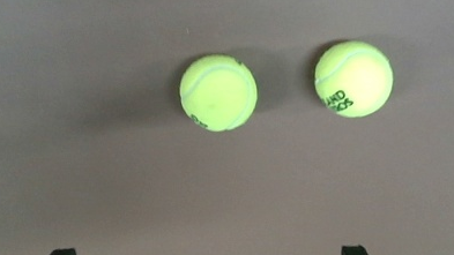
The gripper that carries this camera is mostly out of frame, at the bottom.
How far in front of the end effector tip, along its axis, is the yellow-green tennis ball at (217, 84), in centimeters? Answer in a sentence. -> The along-axis distance from the fingertips to the yellow-green tennis ball at (217, 84) works out to 21.4 centimeters.
